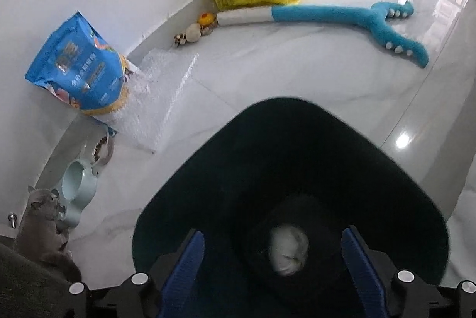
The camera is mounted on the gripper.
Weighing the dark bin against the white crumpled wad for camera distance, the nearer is the dark bin.
